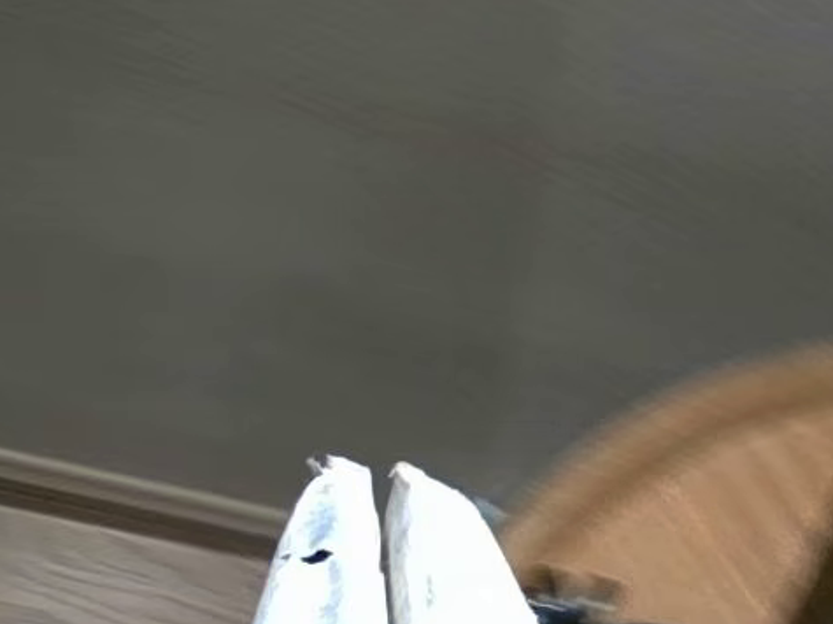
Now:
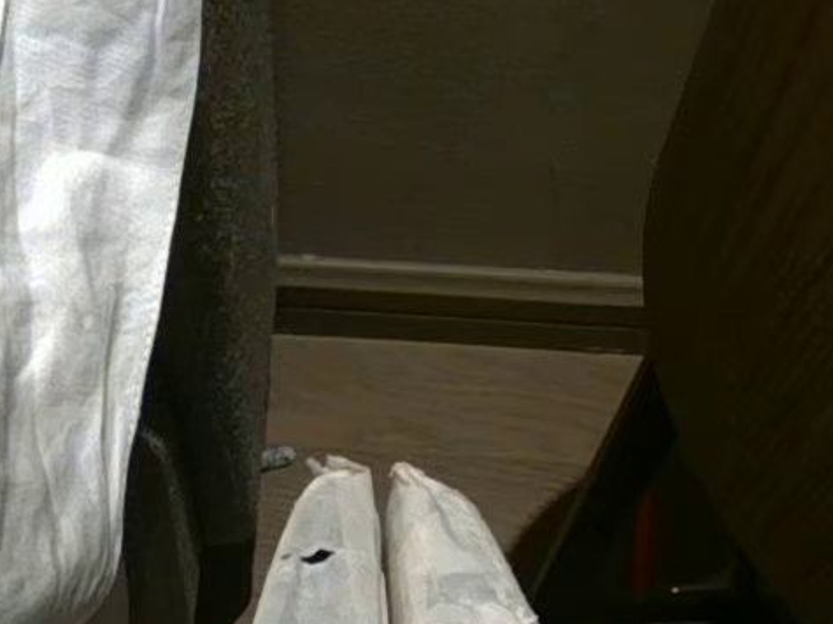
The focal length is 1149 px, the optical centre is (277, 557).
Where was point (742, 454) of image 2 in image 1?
out of view
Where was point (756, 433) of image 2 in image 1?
out of view
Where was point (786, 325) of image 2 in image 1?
out of view
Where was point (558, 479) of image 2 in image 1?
out of view
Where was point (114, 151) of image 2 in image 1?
out of view
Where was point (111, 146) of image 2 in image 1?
out of view
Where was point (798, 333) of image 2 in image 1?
out of view
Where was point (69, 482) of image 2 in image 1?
out of view
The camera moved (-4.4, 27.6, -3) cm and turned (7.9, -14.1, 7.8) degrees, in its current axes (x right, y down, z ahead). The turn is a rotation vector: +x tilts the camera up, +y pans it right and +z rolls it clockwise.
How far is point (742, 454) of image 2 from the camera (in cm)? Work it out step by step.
Same point in image 1: out of view, so can't triangulate
Estimated depth ≈ 34.0 cm
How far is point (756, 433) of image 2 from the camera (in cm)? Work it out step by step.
Same point in image 1: out of view, so can't triangulate
Estimated depth ≈ 32.9 cm
